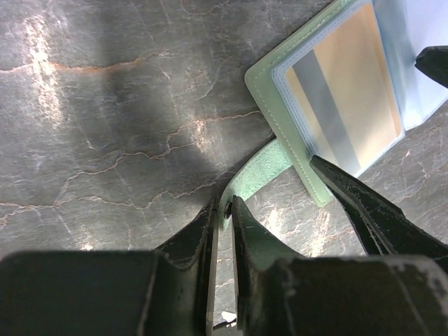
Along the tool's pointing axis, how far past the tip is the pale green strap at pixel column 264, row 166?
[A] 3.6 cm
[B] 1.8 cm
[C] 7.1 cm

B

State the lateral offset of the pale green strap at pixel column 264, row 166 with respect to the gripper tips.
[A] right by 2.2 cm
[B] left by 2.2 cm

A

